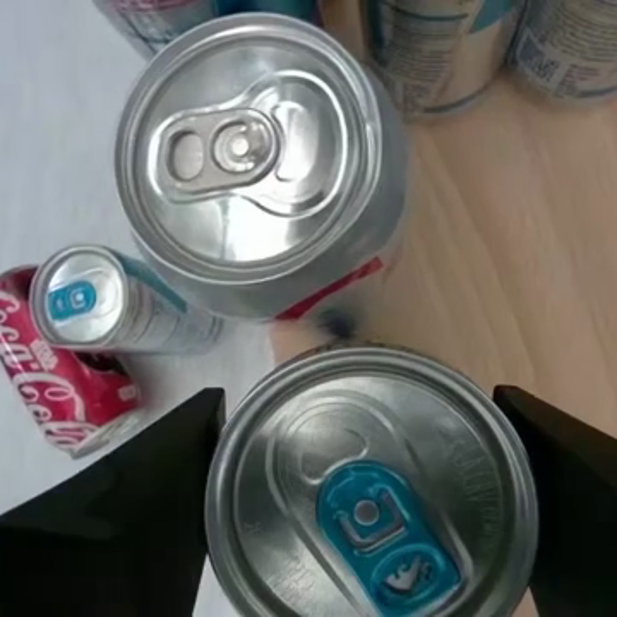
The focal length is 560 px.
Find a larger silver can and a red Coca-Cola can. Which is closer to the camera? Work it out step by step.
Larger silver can: at (263, 139), depth ~ 10.7 cm
Red Coca-Cola can: at (76, 388), depth ~ 33.4 cm
Depths: 10.7 < 33.4
Answer: larger silver can
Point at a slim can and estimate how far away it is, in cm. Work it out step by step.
Pixel: (107, 307)
Edge pixels: (124, 351), (128, 258)
Size in pixels = sqrt((128 - 124)**2 + (351 - 258)**2) = 93 px
Real size ~ 4.6 cm
Distance from the camera = focal length * real size / size in pixels = 560 * 4.6 / 93 = 27.7 cm
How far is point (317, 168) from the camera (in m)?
0.105
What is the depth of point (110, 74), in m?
0.412
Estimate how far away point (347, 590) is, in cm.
8.9
